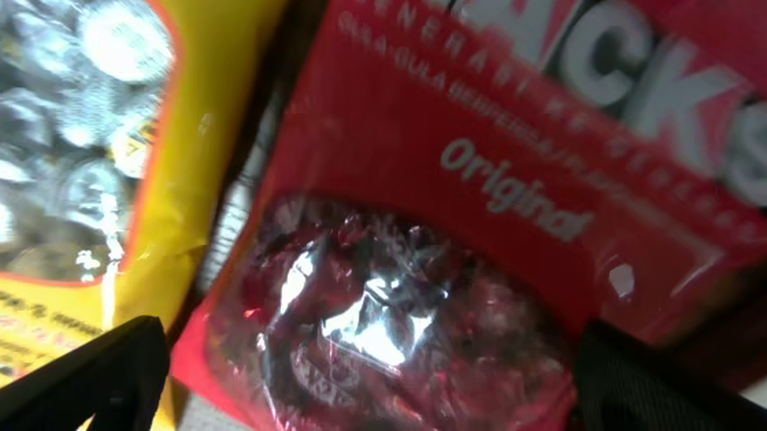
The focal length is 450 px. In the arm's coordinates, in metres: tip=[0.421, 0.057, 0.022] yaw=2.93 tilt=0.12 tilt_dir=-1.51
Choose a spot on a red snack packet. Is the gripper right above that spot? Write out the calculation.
Red snack packet: pixel (532, 171)
Where the gripper would land: (362, 336)
Gap right in the image ≈ 0.031 m
Gap up in the image ≈ 0.039 m
Image right, in the arm's axes = (cos(yaw), sin(yaw)) = (cos(2.93), sin(2.93)) = (-0.978, 0.210)
Image up, in the arm's axes = (-sin(yaw), cos(yaw)) = (-0.210, -0.978)
Move = gap right · image right + gap up · image up = 0.031 · (-0.978, 0.210) + 0.039 · (-0.210, -0.978) = (-0.039, -0.032) m
New position = tip + move = (0.421, 0.057) + (-0.039, -0.032) = (0.382, 0.025) m
Distance to move = √((-0.039)² + (-0.032)²) = 0.050 m
Lined up (within 0.02 m)? 0.050 ≥ 0.02, so no
